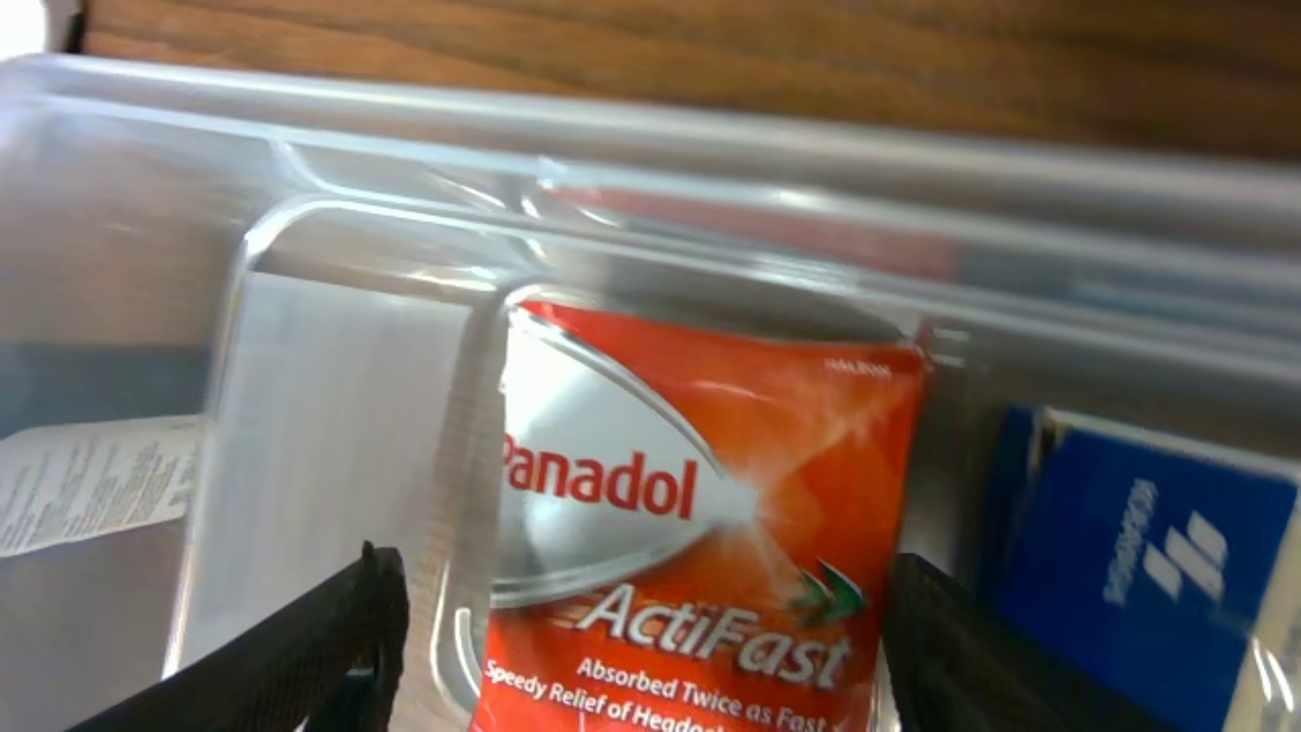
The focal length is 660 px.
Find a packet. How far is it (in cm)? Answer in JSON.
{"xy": [706, 448], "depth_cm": 9.8}
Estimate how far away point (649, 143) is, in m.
0.144
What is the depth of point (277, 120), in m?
0.181
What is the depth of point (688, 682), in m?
0.094
